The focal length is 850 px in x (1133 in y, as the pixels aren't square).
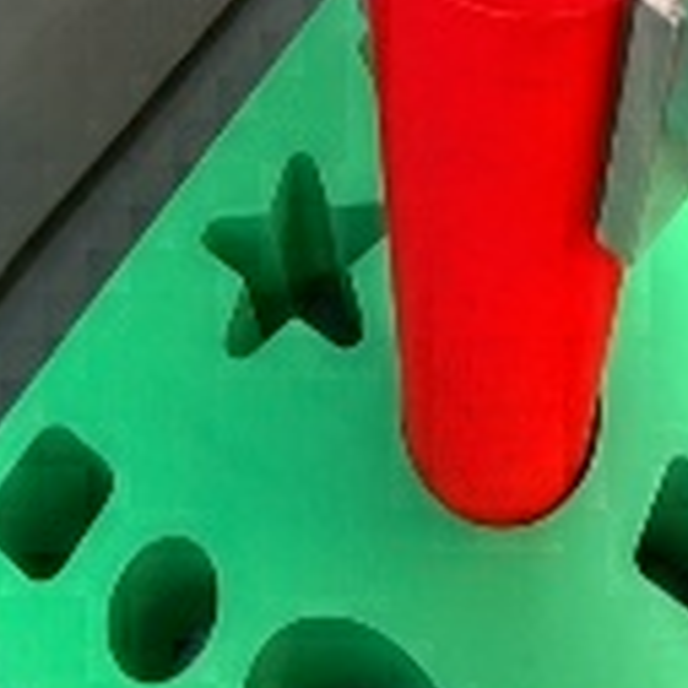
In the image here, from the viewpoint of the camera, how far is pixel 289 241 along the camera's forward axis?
0.277 m

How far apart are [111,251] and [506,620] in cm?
19.2

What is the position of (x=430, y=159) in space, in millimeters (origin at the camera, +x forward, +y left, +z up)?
(130, -14, 22)

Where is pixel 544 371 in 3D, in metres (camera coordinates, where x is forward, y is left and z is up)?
(0.160, -0.039, -0.004)

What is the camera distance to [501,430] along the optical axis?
17.5 centimetres

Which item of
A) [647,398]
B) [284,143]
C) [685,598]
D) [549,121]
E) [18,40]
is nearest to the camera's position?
[549,121]

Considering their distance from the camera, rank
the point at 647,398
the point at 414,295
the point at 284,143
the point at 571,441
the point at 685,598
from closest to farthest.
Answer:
the point at 414,295 → the point at 571,441 → the point at 647,398 → the point at 685,598 → the point at 284,143

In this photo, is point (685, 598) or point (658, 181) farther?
point (685, 598)

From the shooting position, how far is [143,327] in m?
0.249

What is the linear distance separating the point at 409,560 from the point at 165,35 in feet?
0.711

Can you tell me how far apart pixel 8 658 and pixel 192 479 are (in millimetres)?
51

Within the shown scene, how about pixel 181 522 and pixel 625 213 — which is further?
pixel 181 522

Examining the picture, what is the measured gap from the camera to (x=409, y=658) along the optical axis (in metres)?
0.203

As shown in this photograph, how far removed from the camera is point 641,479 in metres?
0.209

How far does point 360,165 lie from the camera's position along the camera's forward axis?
0.860 feet

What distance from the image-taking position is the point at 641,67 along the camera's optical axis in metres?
0.107

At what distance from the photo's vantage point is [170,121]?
1.148 feet

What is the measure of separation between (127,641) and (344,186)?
0.112 m

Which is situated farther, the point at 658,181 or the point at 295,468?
the point at 295,468

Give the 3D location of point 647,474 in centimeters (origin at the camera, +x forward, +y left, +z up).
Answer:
(20.9, -7.7, -2.5)

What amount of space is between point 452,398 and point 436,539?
47mm

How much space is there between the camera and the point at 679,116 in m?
0.108
